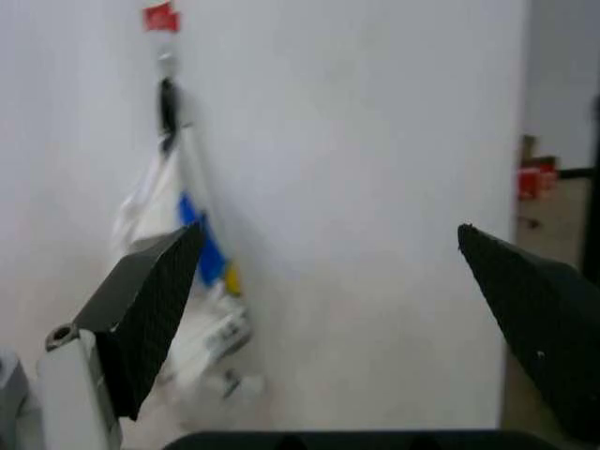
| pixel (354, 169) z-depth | 45.2cm |
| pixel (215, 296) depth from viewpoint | 49.4cm |
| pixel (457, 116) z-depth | 41.2cm |
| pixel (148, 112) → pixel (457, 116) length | 47.4cm |
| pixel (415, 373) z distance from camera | 49.3cm |
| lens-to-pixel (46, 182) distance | 56.5cm |
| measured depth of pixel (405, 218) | 45.1cm |
